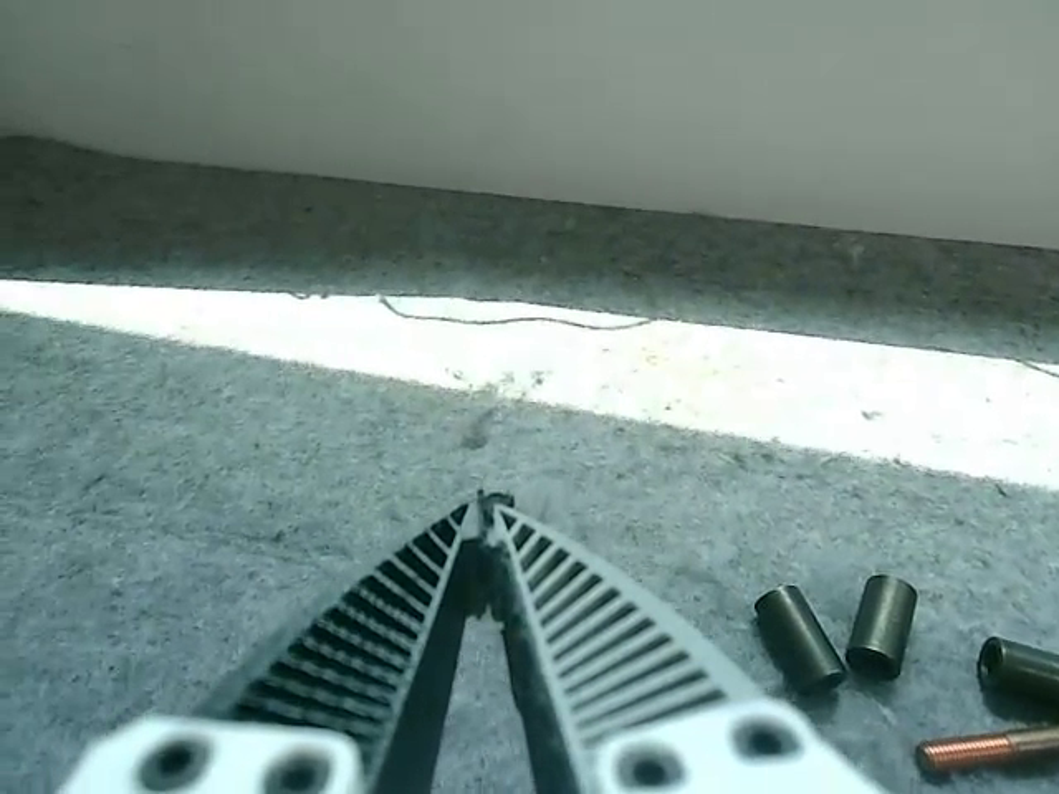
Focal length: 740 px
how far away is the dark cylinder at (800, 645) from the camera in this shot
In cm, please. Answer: around 25.5 cm
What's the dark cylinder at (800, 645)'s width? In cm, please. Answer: around 1.9 cm
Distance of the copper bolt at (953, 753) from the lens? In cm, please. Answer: around 23.8 cm
